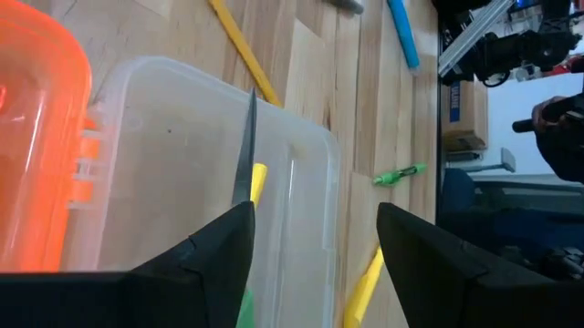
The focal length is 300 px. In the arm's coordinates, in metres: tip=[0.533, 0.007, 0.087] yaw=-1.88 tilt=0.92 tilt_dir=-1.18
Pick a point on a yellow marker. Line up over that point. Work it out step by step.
Yellow marker: pixel (225, 18)
Where the gripper would land: (215, 219)
Error right in the picture ≈ -0.006 m, ignoring height (the point only appears right of the landing spot because of the viewpoint)
Error up in the picture ≈ 0.116 m
Picture right, in the arm's axes = (cos(yaw), sin(yaw)) = (cos(-1.88), sin(-1.88)) = (-0.304, -0.953)
Picture up, in the arm's axes = (-sin(yaw), cos(yaw)) = (0.953, -0.304)
Move = error right × picture right + error up × picture up = -0.006 × (-0.304, -0.953) + 0.116 × (0.953, -0.304) = (0.112, -0.030) m
Target = tip + move = (0.533, 0.007) + (0.112, -0.030) = (0.645, -0.023) m
Distance to move = √(0.112² + (-0.030)²) = 0.116 m
Lined up to begin with (within 0.02 m)? 0.116 ≥ 0.02, so no
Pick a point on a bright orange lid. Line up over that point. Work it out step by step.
Bright orange lid: pixel (46, 71)
Where the gripper would land: (215, 219)
Error right in the picture ≈ -0.081 m
Error up in the picture ≈ 0.050 m
Picture right, in the arm's axes = (cos(yaw), sin(yaw)) = (cos(-1.88), sin(-1.88)) = (-0.304, -0.953)
Picture up, in the arm's axes = (-sin(yaw), cos(yaw)) = (0.953, -0.304)
Move = error right × picture right + error up × picture up = -0.081 × (-0.304, -0.953) + 0.050 × (0.953, -0.304) = (0.072, 0.062) m
Target = tip + move = (0.533, 0.007) + (0.072, 0.062) = (0.605, 0.069) m
Distance to move = √(0.072² + 0.062²) = 0.095 m
Lined up to begin with (within 0.02 m)? 0.095 ≥ 0.02, so no
